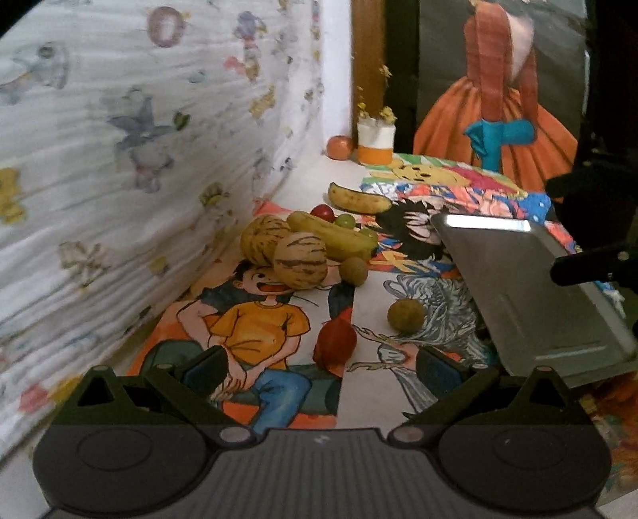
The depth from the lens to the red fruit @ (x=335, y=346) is 0.196m.
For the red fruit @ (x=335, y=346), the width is 0.026m.
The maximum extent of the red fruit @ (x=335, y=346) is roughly 0.037m.
